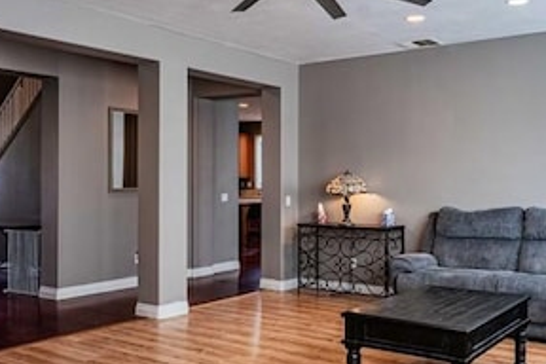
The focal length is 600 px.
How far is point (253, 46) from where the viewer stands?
658cm

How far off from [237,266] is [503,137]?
15.1 feet

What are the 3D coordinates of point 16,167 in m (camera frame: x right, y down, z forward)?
(-3.56, -0.21, 9.22)

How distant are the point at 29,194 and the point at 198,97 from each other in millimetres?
2804

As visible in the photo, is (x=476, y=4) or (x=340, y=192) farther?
(x=340, y=192)

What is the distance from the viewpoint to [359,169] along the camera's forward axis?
6955mm

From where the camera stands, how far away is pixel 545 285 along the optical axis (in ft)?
15.3

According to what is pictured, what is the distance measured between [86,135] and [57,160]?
0.45 m

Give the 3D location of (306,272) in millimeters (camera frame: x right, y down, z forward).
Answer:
(433, 1096, 7395)

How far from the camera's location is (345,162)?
23.3 ft

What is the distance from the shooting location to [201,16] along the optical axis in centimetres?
541

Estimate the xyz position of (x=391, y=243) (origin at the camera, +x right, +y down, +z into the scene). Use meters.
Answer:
(1.35, 0.69, 6.68)

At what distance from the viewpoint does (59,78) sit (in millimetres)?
6979

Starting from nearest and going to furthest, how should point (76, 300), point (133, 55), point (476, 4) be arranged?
1. point (476, 4)
2. point (133, 55)
3. point (76, 300)

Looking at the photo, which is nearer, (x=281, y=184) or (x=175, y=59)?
(x=175, y=59)

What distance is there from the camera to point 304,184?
7.47 meters

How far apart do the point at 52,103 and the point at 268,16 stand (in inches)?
118

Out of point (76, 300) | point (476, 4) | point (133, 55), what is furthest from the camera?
point (76, 300)

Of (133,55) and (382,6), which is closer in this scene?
(382,6)

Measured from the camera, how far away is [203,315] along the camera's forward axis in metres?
5.97

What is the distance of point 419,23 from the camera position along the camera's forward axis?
17.7 ft

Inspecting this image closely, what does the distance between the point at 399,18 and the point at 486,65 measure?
1330 mm

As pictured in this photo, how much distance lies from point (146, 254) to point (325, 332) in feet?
6.27
